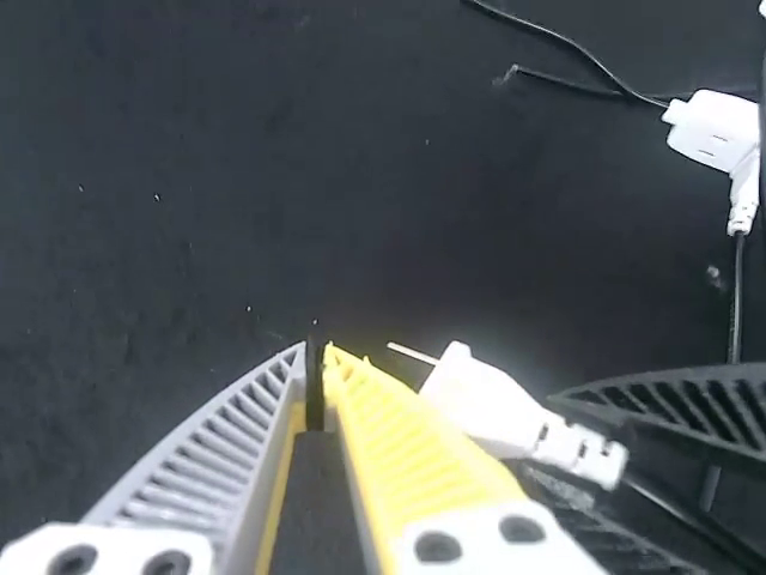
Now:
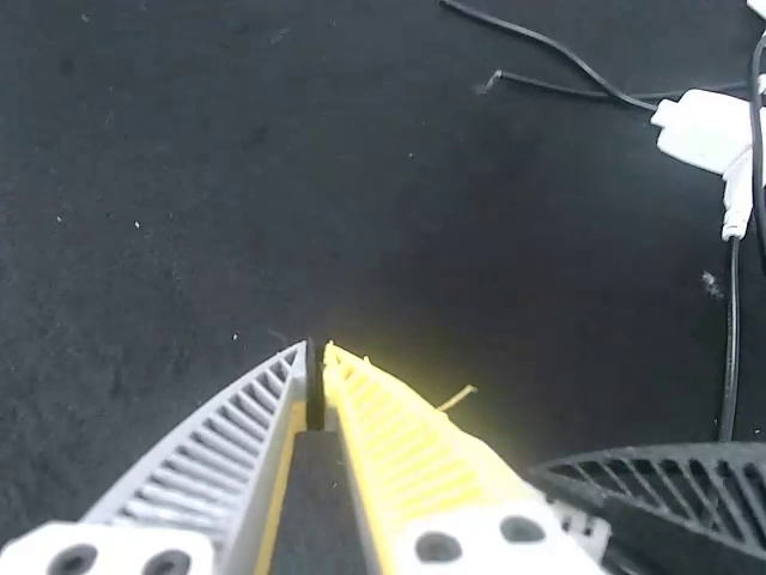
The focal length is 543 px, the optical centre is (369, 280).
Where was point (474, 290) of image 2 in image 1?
[484, 274]
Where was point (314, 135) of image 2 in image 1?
[331, 120]
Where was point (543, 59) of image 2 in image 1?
[558, 56]
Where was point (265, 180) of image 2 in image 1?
[282, 160]
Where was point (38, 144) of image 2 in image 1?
[61, 117]
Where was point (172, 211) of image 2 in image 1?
[191, 187]
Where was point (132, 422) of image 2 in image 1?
[144, 387]
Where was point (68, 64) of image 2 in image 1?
[94, 42]
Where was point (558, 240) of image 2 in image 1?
[568, 229]
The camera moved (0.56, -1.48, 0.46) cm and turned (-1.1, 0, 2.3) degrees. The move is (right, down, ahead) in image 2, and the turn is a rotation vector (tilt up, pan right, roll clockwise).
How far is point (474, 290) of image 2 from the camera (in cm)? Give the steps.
Match in image 1: (484, 274)
Lens distortion: small
With the camera's turn undone = (484, 274) rotated by (1.1, 0, -2.3) degrees = (484, 259)
Parallax in y = 259 - 290 = -31 px
Pixels from centre = 259 - 280 = -21 px
Depth = (focal length × move down - pixels from centre × move ahead) / parallax = (543 × (-1.48) - (-21) × 0.46) / (-31) = (-803.64 - (-9.66)) / (-31) = -793.98 / (-31) = 25.6 cm
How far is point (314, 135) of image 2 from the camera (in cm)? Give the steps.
Match in image 1: (331, 120)
Lens distortion: small
With the camera's turn undone = (331, 120) rotated by (1.1, 0, -2.3) degrees = (324, 110)
Parallax in y = 110 - 135 = -25 px
Pixels from centre = 110 - 280 = -170 px
Depth = (focal length × move down - pixels from centre × move ahead) / parallax = (543 × (-1.48) - (-170) × 0.46) / (-25) = (-803.64 - (-78.2)) / (-25) = -725.44 / (-25) = 29.0 cm
